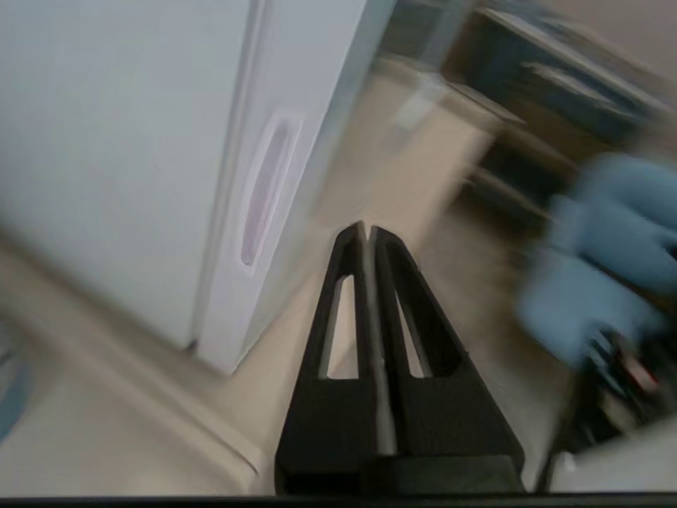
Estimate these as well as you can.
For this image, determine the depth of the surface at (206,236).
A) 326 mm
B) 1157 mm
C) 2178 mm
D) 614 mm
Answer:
A
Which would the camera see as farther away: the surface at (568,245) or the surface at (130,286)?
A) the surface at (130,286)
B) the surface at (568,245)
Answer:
B
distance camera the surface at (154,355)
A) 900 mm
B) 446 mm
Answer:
B
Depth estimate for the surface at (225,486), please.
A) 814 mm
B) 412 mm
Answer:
B
